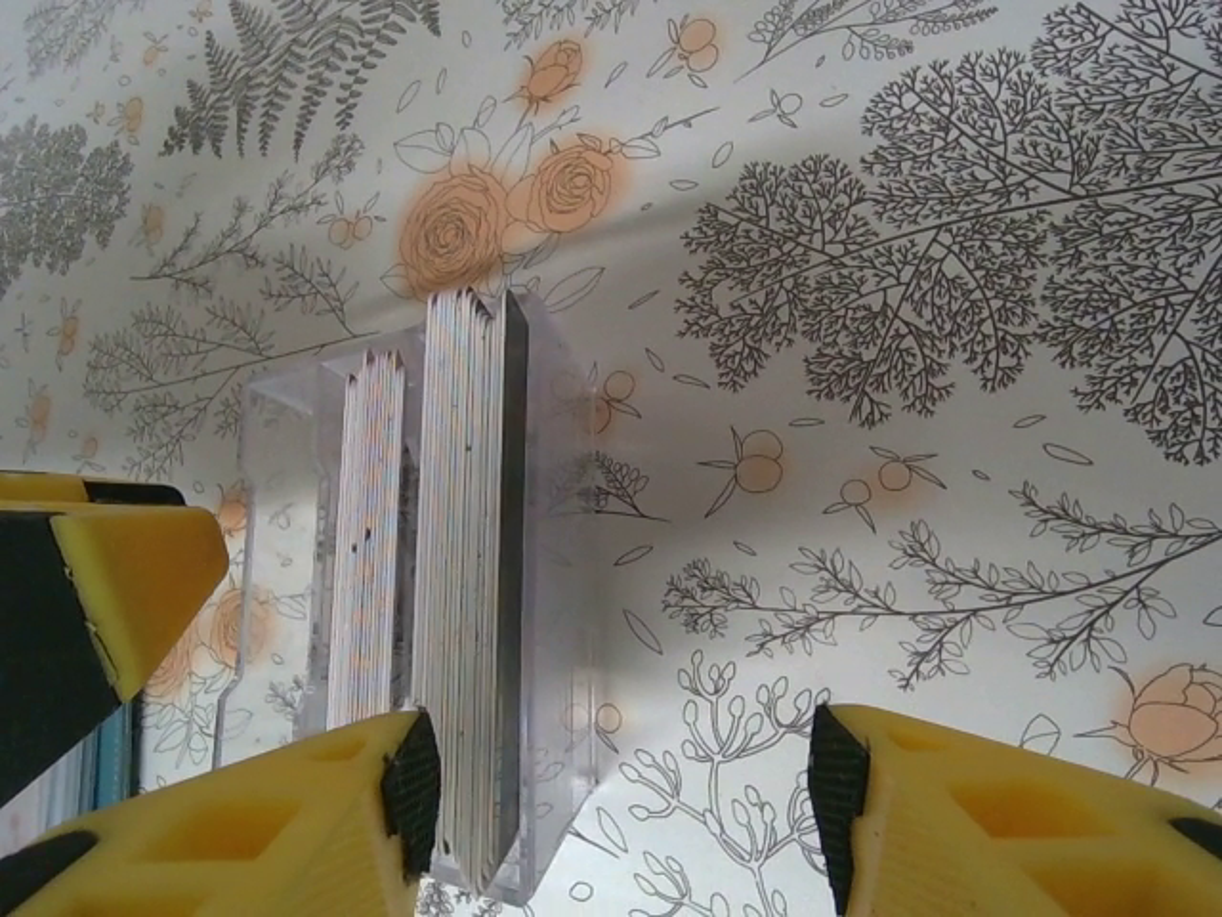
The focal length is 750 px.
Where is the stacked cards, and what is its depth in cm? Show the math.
Pixel: (430, 575)
Opposite edges: (461, 879), (475, 293)
Apparent size = sqrt((475 - 461)**2 + (879 - 293)**2) = 586 px
Real size ~ 8.8 cm
Depth = focal length * real size / apparent size = 750 * 8.8 / 586 = 11.3 cm
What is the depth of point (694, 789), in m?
0.171
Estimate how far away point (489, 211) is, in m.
0.223
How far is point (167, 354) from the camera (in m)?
0.279
